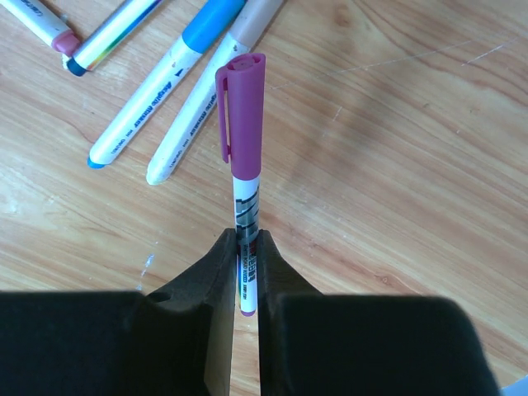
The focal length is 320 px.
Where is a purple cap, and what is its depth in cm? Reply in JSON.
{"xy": [241, 77], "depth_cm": 9.0}
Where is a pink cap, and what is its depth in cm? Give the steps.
Location: (64, 43)
Edges: (59, 51), (73, 33)
Size in pixels = sqrt((73 - 59)^2 + (51 - 33)^2) = 23 px
Physical size: about 1.1 cm
Distance = focal length * physical size / size in pixels = 320 * 1.1 / 23 = 15.3 cm
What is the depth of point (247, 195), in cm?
12.1
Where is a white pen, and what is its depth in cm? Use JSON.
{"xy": [41, 21], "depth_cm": 14.7}
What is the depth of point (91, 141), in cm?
18.7
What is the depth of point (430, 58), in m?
0.145
